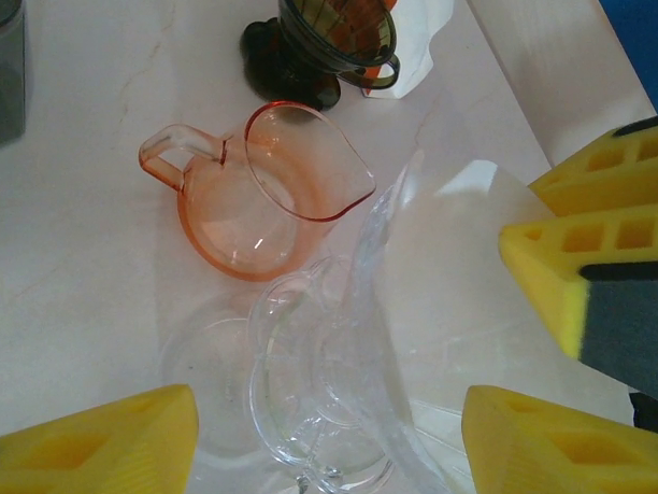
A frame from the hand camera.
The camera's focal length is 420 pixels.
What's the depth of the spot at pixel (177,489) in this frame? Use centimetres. 8 centimetres
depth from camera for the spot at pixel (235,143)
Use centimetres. 22 centimetres
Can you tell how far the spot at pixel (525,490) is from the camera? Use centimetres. 7 centimetres
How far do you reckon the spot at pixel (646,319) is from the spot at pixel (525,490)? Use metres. 0.06 metres
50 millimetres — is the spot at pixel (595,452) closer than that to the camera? no
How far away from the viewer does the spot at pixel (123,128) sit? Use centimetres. 27 centimetres
